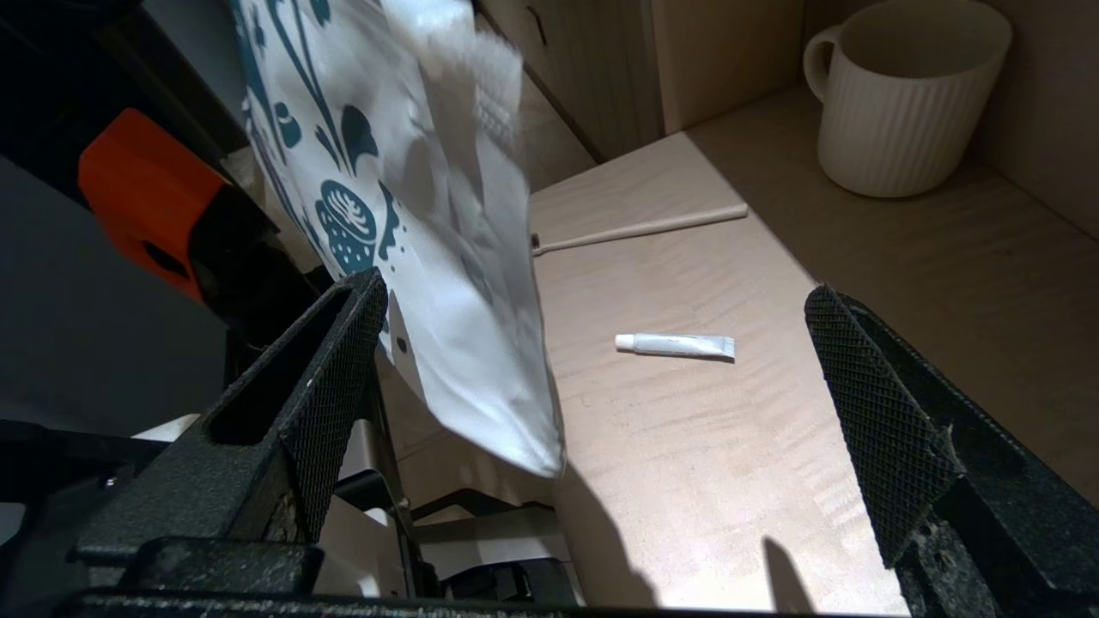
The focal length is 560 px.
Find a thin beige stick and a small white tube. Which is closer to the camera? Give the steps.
Thin beige stick: at (639, 229), depth ≈ 42.6 cm
Small white tube: at (676, 345), depth ≈ 35.9 cm
Comparison: 35.9 < 42.6
Closer: small white tube
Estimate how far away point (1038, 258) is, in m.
0.344
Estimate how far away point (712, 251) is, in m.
0.403
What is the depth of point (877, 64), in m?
0.380
